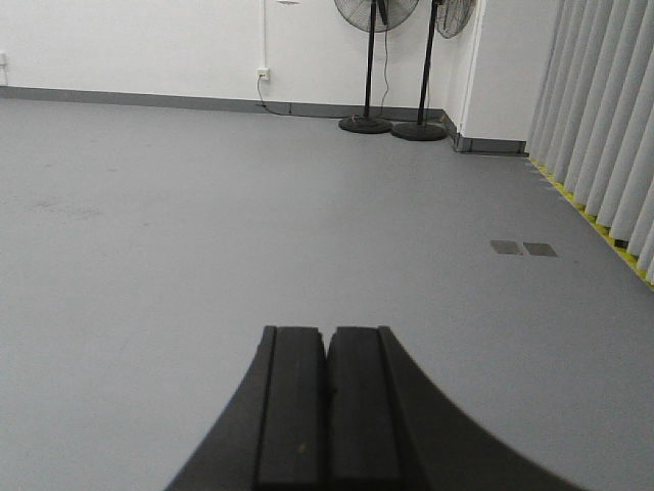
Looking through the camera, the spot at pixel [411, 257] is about 200.6 cm away.
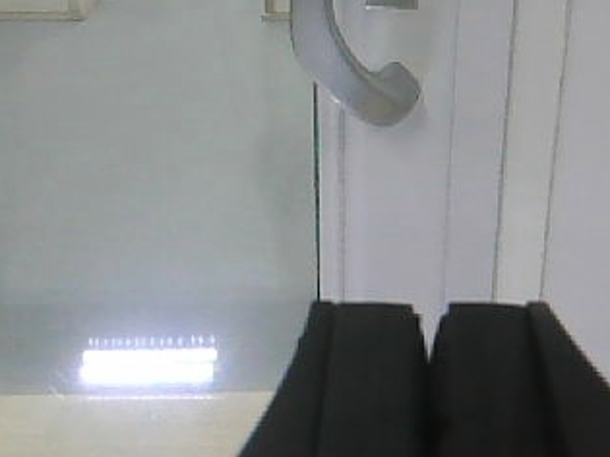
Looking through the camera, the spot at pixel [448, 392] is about 9.8 cm away.
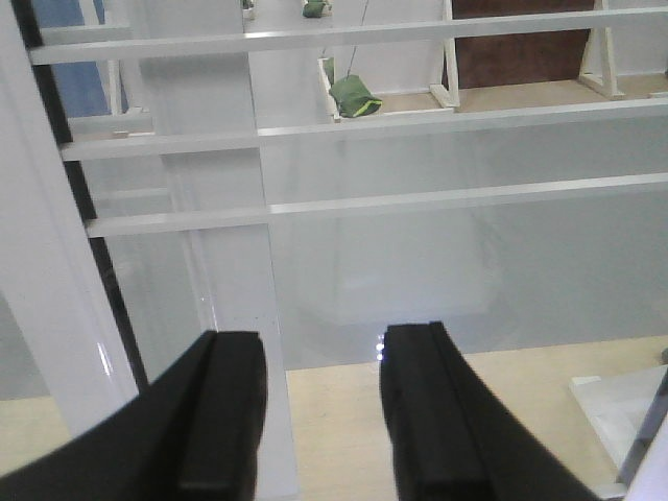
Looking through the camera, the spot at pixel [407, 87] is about 36.6 cm away.
